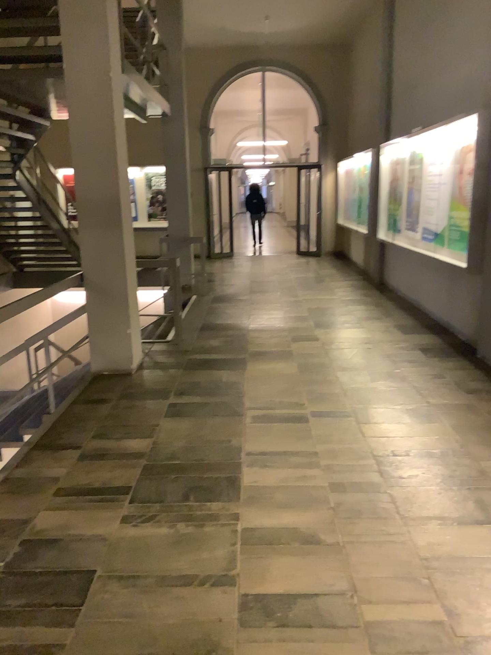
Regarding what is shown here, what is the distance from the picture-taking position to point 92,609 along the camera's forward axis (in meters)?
2.04

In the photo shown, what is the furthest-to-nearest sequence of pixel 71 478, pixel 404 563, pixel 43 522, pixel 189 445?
pixel 189 445
pixel 71 478
pixel 43 522
pixel 404 563

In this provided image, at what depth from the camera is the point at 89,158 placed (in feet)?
14.5

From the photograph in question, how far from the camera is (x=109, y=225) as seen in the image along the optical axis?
4.50 metres

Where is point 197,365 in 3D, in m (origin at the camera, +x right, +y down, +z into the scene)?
(-0.43, 0.41, 4.93)

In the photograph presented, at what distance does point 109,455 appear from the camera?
10.7 ft

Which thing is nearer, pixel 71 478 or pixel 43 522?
pixel 43 522

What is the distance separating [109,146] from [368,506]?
3.32 metres

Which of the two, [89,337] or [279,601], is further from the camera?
[89,337]

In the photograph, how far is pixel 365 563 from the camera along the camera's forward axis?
2256 millimetres

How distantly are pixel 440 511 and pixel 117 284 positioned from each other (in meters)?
3.10

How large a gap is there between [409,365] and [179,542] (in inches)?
119

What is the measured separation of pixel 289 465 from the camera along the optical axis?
3.10 meters

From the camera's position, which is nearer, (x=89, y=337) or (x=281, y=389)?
(x=281, y=389)

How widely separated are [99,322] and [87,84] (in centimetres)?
193

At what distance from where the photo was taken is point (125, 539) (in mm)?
2445

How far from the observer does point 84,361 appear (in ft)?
15.5

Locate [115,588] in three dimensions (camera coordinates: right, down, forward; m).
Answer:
(-0.51, 1.05, 2.14)

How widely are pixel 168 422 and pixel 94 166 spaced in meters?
2.18

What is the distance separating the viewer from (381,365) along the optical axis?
4816 millimetres

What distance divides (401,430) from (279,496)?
1.14 meters

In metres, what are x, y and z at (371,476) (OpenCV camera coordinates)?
(0.69, 0.85, 2.96)

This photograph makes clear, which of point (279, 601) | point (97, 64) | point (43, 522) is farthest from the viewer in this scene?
point (97, 64)
